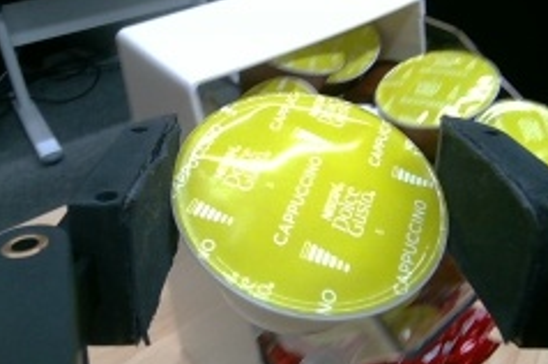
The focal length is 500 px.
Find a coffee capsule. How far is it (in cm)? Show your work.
Pixel: (307, 203)
Opposite edges: (184, 143), (433, 268)
Size in the image = √((433 − 184)² + (268 − 143)²) = 279 px
Actual size ≈ 4.9 cm
Depth = focal length × actual size ÷ size in the image = 500 × 4.9 ÷ 279 = 8.8 cm
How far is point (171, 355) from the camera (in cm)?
36.3
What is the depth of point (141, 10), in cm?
190.7
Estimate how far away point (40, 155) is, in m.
1.56
